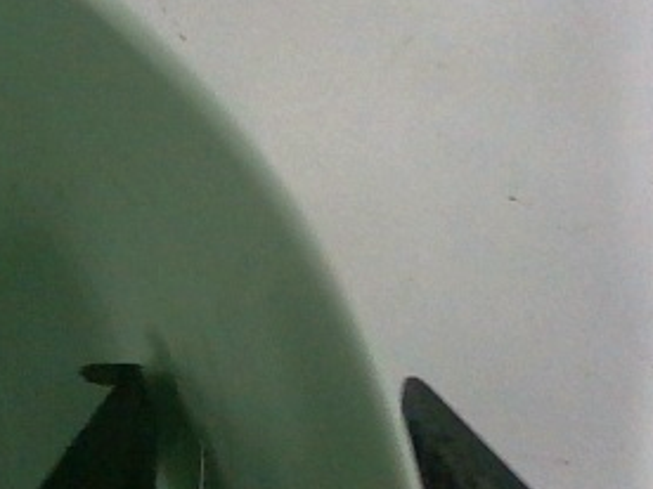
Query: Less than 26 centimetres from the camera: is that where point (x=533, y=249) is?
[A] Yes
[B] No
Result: A
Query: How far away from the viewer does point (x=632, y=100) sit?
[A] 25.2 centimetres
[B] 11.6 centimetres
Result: B
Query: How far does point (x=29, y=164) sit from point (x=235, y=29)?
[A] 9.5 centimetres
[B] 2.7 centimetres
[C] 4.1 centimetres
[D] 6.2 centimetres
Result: B
